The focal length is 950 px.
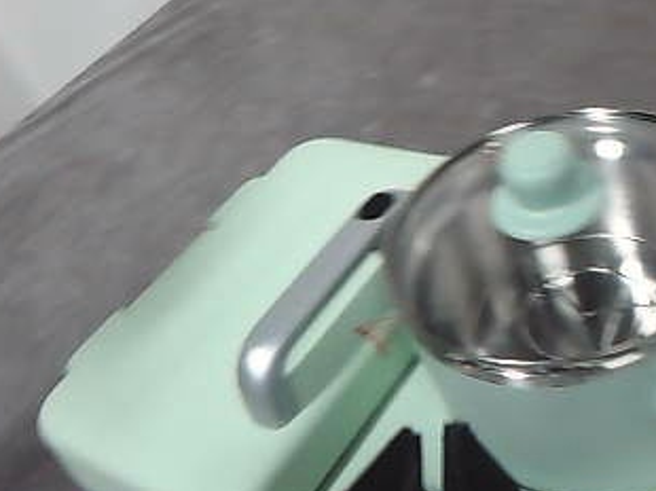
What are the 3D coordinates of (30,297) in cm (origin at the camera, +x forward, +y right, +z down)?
(76.0, -22.5, 3.9)

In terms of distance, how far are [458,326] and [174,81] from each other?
61.7 cm

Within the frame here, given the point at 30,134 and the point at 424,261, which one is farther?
the point at 30,134

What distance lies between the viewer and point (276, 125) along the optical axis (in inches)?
32.43

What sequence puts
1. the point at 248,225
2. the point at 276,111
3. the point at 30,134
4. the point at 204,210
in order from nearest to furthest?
the point at 248,225, the point at 204,210, the point at 276,111, the point at 30,134

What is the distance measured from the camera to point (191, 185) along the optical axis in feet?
2.626

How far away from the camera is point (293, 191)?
583 millimetres

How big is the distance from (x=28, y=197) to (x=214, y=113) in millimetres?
179

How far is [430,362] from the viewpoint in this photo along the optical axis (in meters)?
0.391

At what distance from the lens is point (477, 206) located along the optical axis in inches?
17.12

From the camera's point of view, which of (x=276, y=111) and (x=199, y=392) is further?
(x=276, y=111)

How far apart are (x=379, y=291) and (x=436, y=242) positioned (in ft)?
0.215

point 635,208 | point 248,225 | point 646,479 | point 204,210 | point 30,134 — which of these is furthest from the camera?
point 30,134

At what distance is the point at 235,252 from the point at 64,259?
27.3cm

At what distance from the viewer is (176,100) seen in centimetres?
92.0

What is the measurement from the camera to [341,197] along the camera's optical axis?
55.9cm

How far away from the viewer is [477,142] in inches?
17.52

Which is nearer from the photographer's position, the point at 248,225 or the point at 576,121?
the point at 576,121

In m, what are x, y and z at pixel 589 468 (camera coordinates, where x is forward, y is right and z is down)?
(0.379, 0.106, 0.091)

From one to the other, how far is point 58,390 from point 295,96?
0.397 meters

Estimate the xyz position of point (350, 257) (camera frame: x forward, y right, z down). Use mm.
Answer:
(466, 11, 6)

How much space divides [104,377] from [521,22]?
1.577ft

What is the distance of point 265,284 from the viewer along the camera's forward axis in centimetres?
52.6
